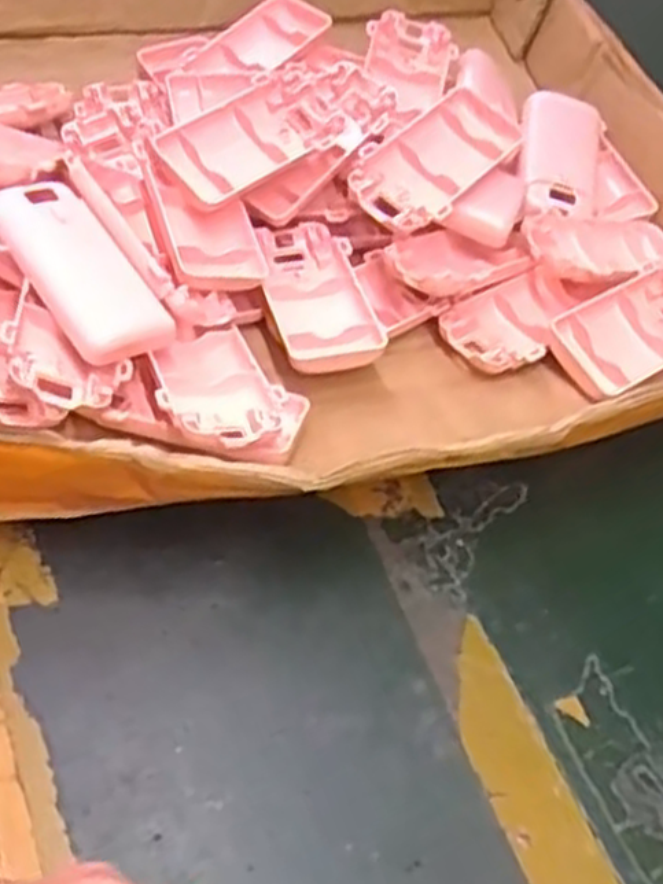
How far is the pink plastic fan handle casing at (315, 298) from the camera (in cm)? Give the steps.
Edges: (288, 228), (348, 371)
Actual span ≈ 7.2 cm
Apparent span = √((348 - 288)² + (371 - 228)²) = 155 px
Focal length ≈ 1020 px
Distance from the camera = focal length · actual span / apparent span = 1020 · 7.2 / 155 = 47.4 cm
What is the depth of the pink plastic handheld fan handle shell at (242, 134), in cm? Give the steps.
Edges: (172, 177), (334, 111)
Actual span ≈ 8.5 cm
Apparent span = √((334 - 172)² + (177 - 111)²) = 175 px
Distance from the camera = focal length · actual span / apparent span = 1020 · 8.5 / 175 = 49.5 cm
